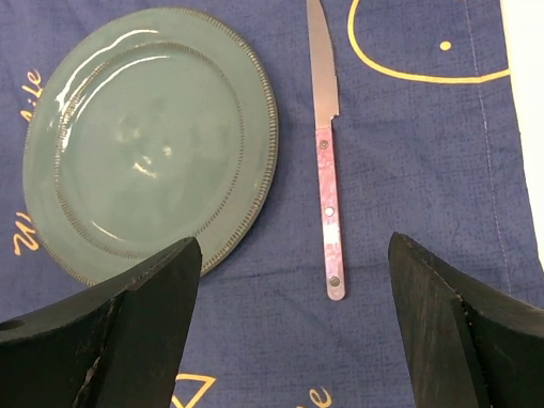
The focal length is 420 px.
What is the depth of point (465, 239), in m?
0.255
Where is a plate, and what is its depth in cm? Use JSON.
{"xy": [151, 151], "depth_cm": 32.3}
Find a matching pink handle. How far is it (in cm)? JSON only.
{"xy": [324, 135], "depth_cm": 28.7}
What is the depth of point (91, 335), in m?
0.076
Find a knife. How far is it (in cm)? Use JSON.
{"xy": [324, 80], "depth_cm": 29.5}
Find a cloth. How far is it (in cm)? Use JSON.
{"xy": [286, 364], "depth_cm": 27.7}
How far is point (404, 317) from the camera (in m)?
0.127
